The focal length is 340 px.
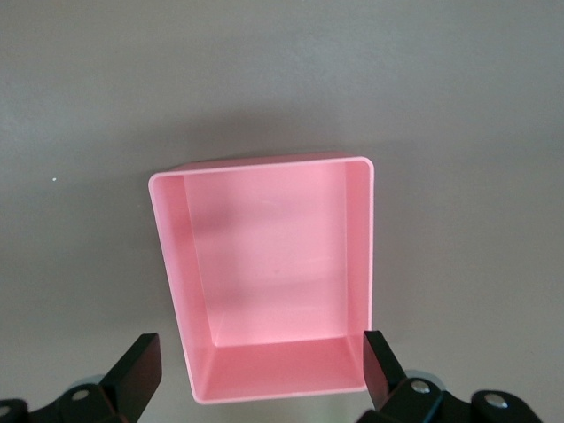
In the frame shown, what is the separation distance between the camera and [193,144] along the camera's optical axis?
0.447 metres

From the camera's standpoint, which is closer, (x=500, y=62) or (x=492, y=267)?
(x=500, y=62)

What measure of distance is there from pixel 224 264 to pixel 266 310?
10.2cm

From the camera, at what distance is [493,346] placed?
1.867ft

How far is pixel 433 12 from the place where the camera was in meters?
0.403

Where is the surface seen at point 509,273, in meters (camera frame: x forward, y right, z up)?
(0.523, 0.352, -0.096)

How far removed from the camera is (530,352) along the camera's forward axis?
0.575m

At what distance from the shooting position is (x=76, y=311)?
1.726 ft

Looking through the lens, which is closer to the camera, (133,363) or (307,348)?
(133,363)

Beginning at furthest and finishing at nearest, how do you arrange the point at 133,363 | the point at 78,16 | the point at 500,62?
the point at 500,62
the point at 78,16
the point at 133,363

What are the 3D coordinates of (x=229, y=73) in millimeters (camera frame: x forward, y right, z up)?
(420, -65, 170)

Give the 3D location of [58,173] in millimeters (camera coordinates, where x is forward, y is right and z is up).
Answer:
(455, -298, 51)

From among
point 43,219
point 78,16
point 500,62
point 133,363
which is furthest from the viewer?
point 43,219

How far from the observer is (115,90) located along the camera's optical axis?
0.424m

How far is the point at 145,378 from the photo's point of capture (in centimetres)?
13.3

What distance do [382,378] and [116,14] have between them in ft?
1.509

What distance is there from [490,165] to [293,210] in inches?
10.94

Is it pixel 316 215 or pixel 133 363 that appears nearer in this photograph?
pixel 133 363

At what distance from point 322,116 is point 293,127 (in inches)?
1.56

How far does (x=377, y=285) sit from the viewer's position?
0.525 meters

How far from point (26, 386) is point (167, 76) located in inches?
22.01

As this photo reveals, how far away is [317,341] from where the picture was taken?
554mm

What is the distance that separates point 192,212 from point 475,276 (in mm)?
437
